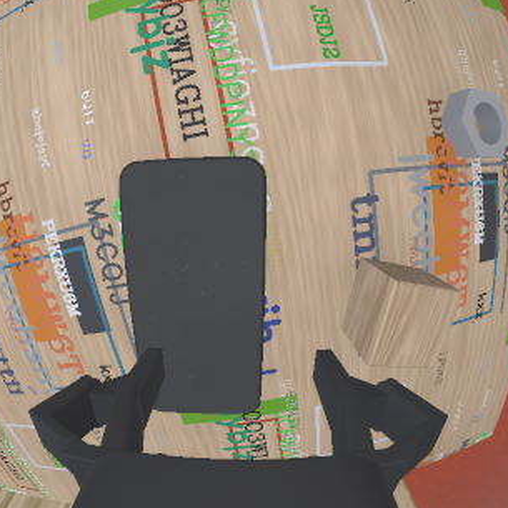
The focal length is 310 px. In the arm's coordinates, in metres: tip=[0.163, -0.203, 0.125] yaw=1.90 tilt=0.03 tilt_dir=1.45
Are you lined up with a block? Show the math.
Block: pixel (398, 315)
Where the gripper would land: (237, 321)
Gap right in the image: about 0.072 m
Gap up in the image: about 0.018 m
Image right, in the arm's axes = (cos(yaw), sin(yaw)) = (cos(1.90), sin(1.90)) = (-0.323, 0.946)
Image up, in the arm's axes = (-sin(yaw), cos(yaw)) = (-0.946, -0.323)
Move = gap right * image right + gap up * image up = 0.072 * (-0.323, 0.946) + 0.018 * (-0.946, -0.323) = (-0.040, 0.062) m
New position = tip + move = (0.163, -0.203) + (-0.040, 0.062) = (0.123, -0.141) m
Length of the move = sqrt((-0.040)^2 + 0.062^2) = 0.074 m
Lined up (within 0.02 m)? 0.074 >= 0.02, so no
